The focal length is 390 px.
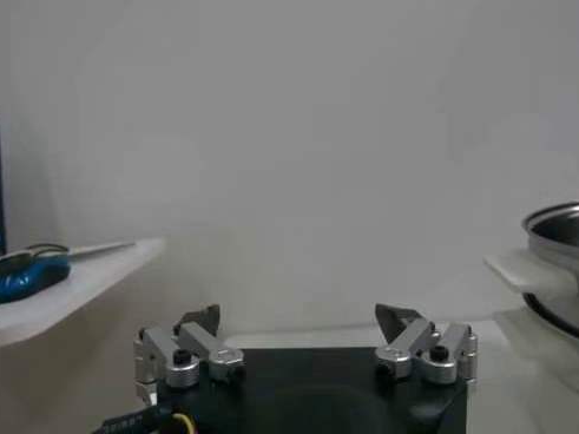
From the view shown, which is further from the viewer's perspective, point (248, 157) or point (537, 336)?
point (248, 157)

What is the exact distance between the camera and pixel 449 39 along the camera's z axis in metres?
0.609

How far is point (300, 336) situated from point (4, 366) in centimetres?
64.9

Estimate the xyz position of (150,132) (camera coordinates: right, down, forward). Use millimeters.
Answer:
(-250, -151, 687)

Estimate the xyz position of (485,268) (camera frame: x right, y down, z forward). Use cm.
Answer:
(32.8, 8.6, 65.6)

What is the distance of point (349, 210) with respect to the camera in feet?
2.192

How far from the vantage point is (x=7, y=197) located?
736mm

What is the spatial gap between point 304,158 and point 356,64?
0.565ft

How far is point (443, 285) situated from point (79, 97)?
73.0 cm

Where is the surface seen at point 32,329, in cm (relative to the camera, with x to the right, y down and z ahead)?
(-21.5, 9.4, 31.3)

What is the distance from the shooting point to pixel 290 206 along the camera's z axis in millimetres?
679

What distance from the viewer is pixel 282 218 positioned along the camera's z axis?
684 millimetres

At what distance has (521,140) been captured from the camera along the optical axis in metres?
0.618

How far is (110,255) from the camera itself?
53.7 centimetres

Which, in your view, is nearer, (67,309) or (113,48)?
(67,309)

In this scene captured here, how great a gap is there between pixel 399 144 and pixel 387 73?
0.114 metres

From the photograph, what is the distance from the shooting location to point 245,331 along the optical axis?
0.726 metres

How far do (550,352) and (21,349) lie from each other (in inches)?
36.35

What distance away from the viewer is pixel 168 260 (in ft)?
2.364

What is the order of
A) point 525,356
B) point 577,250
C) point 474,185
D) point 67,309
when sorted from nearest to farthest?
1. point 577,250
2. point 525,356
3. point 67,309
4. point 474,185

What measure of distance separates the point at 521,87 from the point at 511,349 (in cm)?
39.5

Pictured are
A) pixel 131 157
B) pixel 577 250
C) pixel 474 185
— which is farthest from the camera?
pixel 131 157
